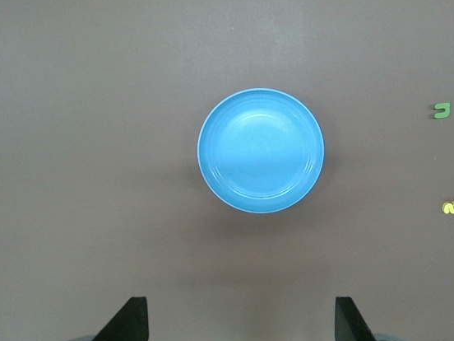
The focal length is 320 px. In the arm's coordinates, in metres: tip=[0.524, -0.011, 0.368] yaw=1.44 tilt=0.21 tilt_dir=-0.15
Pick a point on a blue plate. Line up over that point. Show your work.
Blue plate: at (261, 142)
Spot straight below the gripper: (256, 155)
Offset right in the picture ~ 0.007 m
Offset up in the picture ~ 0.020 m
Picture right, in the arm's axes = (cos(yaw), sin(yaw)) = (cos(1.44), sin(1.44)) = (0.130, 0.991)
Picture up, in the arm's axes = (-sin(yaw), cos(yaw)) = (-0.991, 0.130)
Move = offset right * picture right + offset up * picture up = 0.007 * (0.130, 0.991) + 0.020 * (-0.991, 0.130) = (-0.019, 0.010) m
Target = tip + move = (0.524, -0.011) + (-0.019, 0.010) = (0.505, -0.001) m
Distance to move = sqrt((-0.019)**2 + 0.010**2) = 0.021 m
Lined up before the move (within 0.02 m)? 0.021 >= 0.02, so no
